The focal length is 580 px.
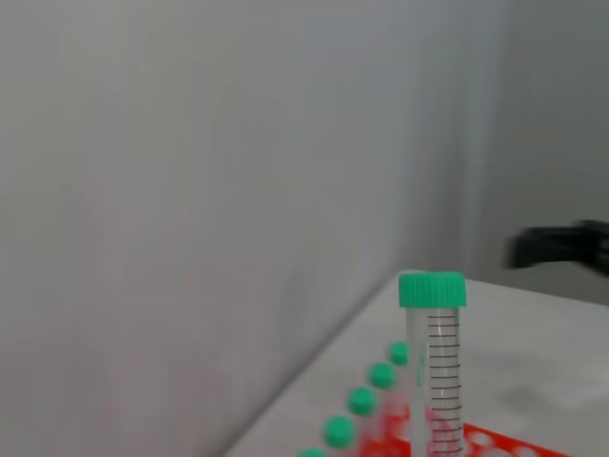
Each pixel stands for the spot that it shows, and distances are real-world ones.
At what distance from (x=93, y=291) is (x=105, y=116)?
115mm

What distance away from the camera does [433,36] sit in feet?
2.659

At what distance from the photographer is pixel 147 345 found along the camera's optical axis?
17.41 inches

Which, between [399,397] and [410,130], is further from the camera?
[410,130]

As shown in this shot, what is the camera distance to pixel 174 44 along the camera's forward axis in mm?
404

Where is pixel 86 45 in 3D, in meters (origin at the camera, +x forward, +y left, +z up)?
(0.345, 0.125, 0.110)

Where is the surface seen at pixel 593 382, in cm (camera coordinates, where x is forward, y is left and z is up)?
(60.9, -30.7, -15.7)

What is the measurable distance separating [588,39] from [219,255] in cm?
88.1

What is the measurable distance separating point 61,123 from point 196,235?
151 millimetres

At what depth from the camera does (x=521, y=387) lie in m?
0.604

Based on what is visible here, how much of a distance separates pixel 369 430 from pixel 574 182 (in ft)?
2.875

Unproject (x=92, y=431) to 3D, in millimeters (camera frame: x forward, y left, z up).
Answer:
(413, 145, -142)

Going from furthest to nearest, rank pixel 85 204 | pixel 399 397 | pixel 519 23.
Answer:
1. pixel 519 23
2. pixel 399 397
3. pixel 85 204

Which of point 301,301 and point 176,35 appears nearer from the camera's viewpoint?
point 176,35

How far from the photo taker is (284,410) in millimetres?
583

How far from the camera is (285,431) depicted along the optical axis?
556 millimetres

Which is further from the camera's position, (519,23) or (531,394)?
(519,23)

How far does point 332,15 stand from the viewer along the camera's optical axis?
1.878ft

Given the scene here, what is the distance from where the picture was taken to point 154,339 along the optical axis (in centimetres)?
44.8

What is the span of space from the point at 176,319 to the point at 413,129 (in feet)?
1.604

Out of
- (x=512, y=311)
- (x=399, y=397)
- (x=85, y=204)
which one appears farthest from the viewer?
(x=512, y=311)

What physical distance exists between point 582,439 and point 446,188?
541 millimetres

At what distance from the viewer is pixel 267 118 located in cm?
51.5
